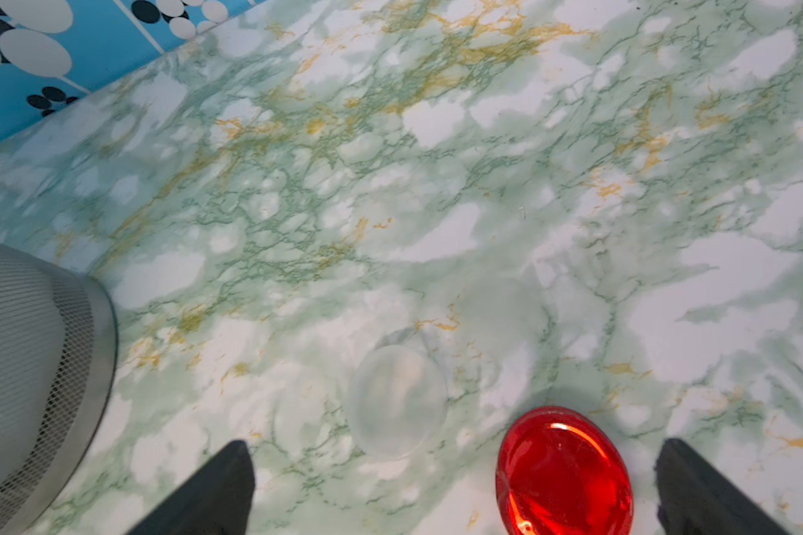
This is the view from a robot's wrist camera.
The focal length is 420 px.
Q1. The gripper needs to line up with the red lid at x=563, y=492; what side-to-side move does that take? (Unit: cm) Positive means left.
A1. -5.3

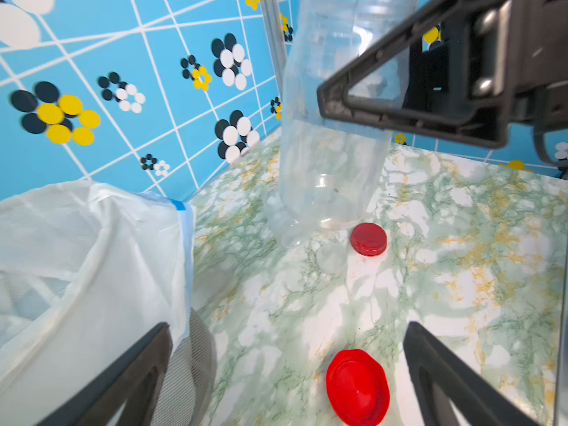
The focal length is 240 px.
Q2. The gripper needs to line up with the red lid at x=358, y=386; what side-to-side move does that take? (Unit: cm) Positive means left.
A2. -9.7

